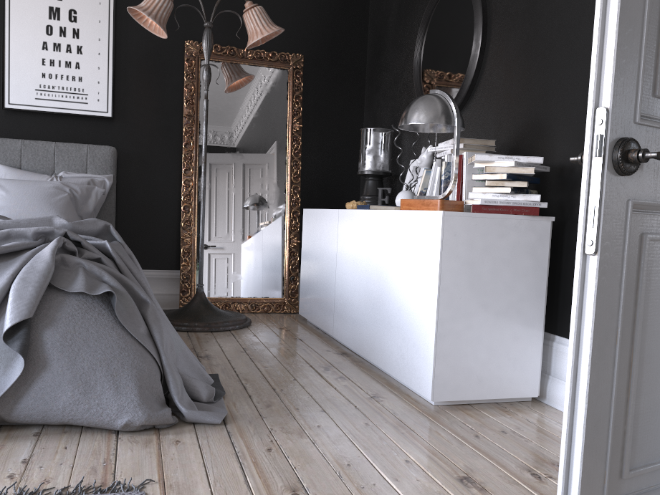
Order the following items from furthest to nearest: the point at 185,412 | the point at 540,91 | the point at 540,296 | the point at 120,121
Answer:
1. the point at 120,121
2. the point at 540,91
3. the point at 540,296
4. the point at 185,412

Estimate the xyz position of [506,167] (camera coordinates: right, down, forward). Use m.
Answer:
(0.79, -0.36, 2.86)

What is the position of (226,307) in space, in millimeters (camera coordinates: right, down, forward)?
(-854, 496, 5216)

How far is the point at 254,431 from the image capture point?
2.42 meters

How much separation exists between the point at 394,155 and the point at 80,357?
319 cm

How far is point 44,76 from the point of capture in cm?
488

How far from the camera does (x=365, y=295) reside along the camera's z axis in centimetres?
362

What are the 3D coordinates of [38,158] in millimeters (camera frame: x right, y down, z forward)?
(-2180, -663, 4786)

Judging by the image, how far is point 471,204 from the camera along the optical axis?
2.97 meters

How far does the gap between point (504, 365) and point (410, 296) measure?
0.53 m

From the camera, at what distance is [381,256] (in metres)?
3.40

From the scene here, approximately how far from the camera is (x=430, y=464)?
7.11ft

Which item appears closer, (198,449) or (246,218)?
(198,449)

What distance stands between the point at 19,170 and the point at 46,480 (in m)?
3.30

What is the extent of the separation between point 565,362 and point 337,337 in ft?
5.21

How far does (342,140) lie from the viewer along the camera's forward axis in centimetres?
564

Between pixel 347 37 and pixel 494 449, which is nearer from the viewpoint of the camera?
pixel 494 449

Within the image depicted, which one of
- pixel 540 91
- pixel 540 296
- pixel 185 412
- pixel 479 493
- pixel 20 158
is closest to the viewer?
pixel 479 493

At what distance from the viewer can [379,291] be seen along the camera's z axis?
134 inches

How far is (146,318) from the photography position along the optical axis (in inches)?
105

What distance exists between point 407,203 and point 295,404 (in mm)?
1112

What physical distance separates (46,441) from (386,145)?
3267 millimetres

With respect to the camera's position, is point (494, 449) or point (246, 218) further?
point (246, 218)
